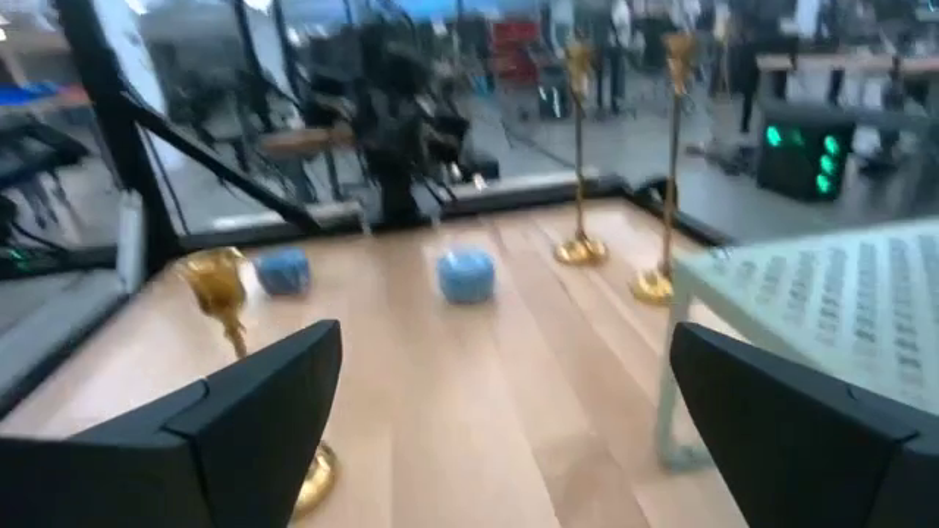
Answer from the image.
In the camera's view, should the gripper head left or right to get from the shiny gold metal candlestick near (210, 266) to the shiny gold candlestick cup near (650, 286)?
A: right
B: left

A

If I tell someone standing where the camera is to look right of the shiny gold metal candlestick near (210, 266) to find the shiny gold candlestick cup near (650, 286), is that correct advice?
A: yes
B: no

A

